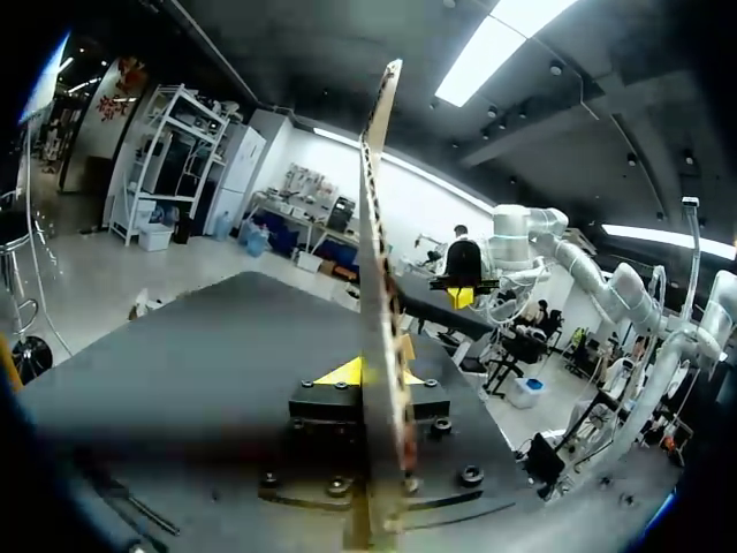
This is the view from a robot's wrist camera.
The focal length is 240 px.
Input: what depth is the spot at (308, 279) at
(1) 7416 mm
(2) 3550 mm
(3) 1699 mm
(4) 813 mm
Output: (2)
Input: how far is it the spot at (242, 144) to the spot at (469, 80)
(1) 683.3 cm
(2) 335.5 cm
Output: (2)
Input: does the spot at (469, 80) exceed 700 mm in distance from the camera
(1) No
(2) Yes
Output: (2)
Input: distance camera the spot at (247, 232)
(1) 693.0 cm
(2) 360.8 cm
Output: (2)
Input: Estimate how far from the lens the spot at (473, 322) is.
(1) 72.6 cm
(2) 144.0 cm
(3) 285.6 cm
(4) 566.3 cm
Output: (2)
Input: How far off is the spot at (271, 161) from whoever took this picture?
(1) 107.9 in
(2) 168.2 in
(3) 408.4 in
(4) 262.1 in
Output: (2)
